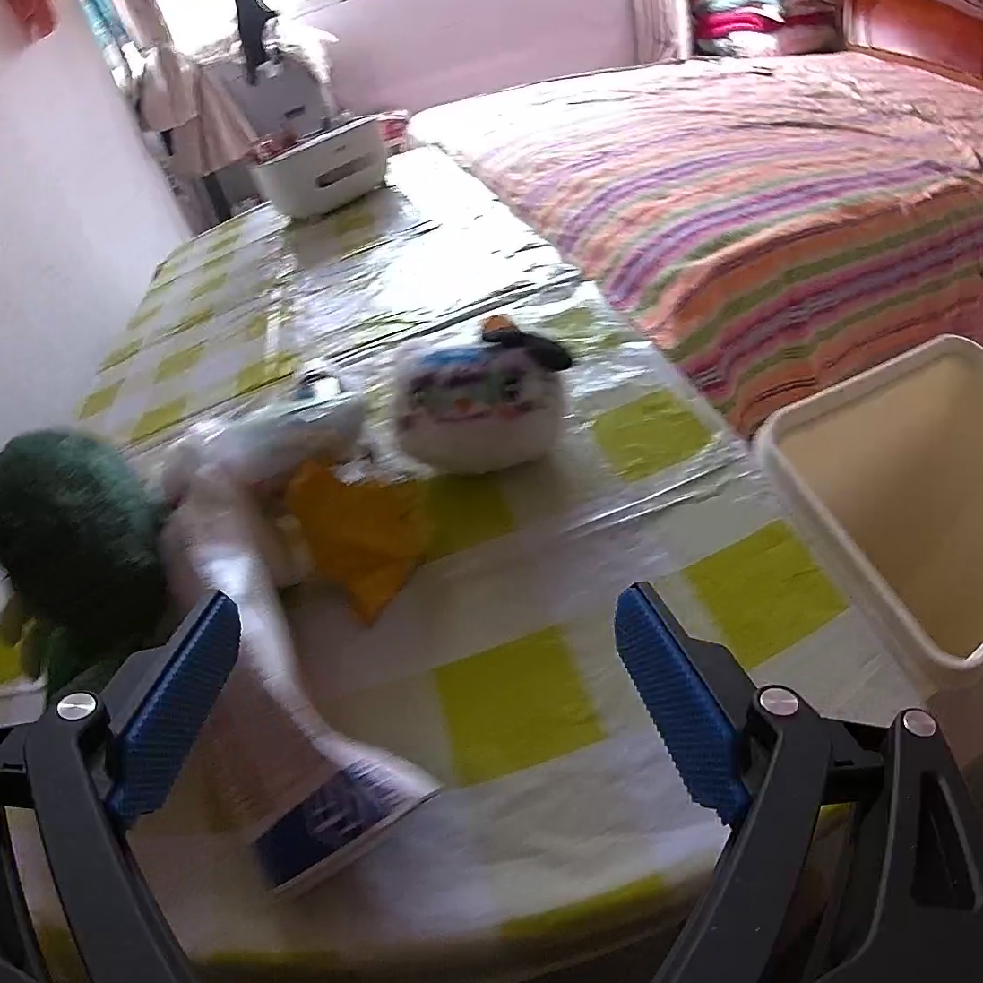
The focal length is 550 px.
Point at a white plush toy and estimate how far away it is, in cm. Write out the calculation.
Location: (481, 409)
Opposite edges: (393, 385), (565, 405)
Apparent span = sqrt((565 - 393)^2 + (405 - 385)^2) = 173 px
Actual span ≈ 8.9 cm
Depth = focal length * actual span / apparent span = 550 * 8.9 / 173 = 28.3 cm
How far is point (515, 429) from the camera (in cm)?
26.3
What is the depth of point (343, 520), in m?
0.233
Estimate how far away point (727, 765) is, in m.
0.061
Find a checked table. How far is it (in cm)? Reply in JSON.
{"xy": [517, 695], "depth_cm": 19.5}
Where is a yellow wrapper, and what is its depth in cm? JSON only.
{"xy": [368, 542], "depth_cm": 24.1}
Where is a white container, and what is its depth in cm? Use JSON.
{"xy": [321, 172], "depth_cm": 73.0}
